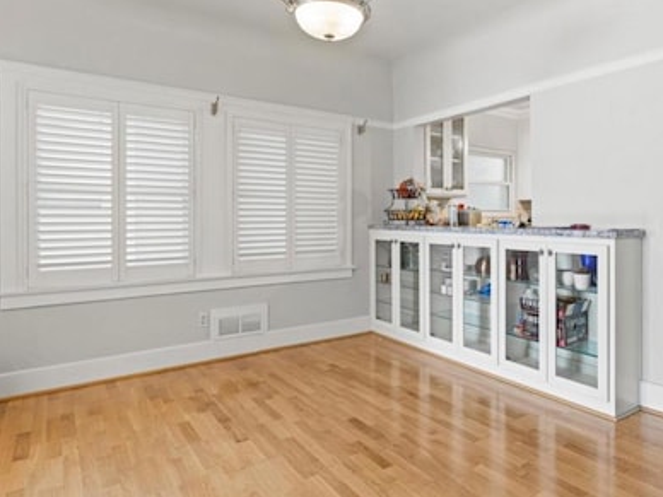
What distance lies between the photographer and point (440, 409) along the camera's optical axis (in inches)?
120

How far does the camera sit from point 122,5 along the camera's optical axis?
384 cm

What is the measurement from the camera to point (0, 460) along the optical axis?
9.21ft

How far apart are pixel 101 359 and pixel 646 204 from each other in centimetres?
400

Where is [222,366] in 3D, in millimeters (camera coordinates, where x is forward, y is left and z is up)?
(4220, 850, -954)

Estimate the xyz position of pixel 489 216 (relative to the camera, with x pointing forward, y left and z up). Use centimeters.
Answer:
(629, -216, 44)

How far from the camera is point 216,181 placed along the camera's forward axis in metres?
4.26

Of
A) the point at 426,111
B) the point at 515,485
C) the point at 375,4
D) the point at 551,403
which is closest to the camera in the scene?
the point at 515,485

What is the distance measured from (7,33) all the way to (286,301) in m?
2.84

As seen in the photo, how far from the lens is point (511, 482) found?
2.18 meters

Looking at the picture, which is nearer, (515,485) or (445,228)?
(515,485)

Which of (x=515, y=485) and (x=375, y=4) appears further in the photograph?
(x=375, y=4)

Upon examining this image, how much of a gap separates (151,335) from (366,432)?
2109 mm

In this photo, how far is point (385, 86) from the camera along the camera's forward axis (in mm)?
5082

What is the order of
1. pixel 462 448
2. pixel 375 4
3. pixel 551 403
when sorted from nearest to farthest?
pixel 462 448 → pixel 551 403 → pixel 375 4

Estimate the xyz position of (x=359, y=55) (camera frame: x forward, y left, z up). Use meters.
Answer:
(4.83, -0.30, 1.97)

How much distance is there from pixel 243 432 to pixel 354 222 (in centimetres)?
254

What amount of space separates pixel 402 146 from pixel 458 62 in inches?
43.4

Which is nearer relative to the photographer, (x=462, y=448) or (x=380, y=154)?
(x=462, y=448)

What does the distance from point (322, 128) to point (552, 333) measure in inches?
112

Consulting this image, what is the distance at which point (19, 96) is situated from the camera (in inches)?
141

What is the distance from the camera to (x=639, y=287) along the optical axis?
2856 millimetres

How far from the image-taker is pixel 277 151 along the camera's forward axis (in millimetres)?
4510
